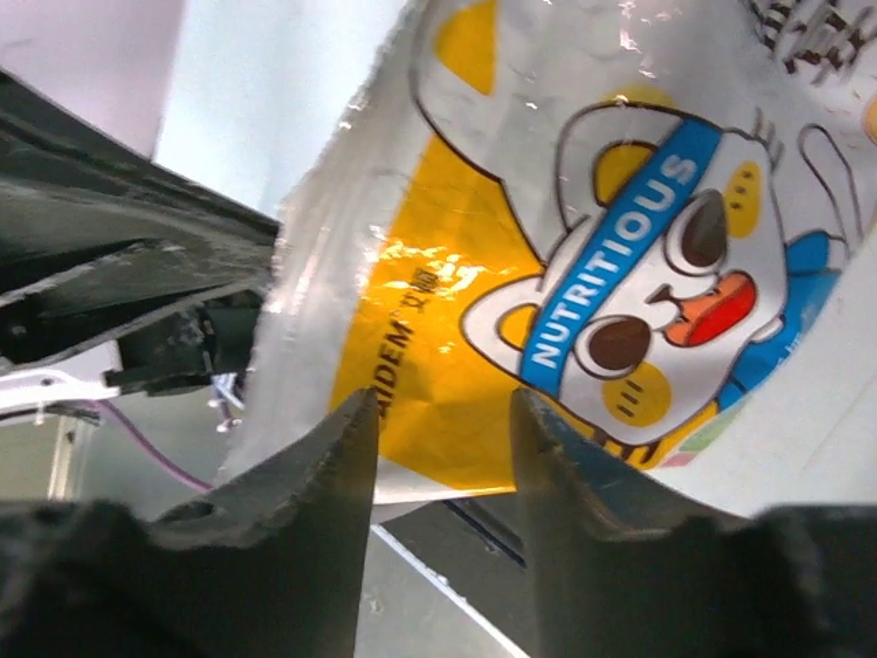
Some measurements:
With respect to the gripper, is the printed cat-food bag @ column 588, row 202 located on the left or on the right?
right
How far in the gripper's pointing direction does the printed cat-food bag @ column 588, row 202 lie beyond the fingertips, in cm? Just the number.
5.1
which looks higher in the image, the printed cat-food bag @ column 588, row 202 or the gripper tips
the printed cat-food bag @ column 588, row 202
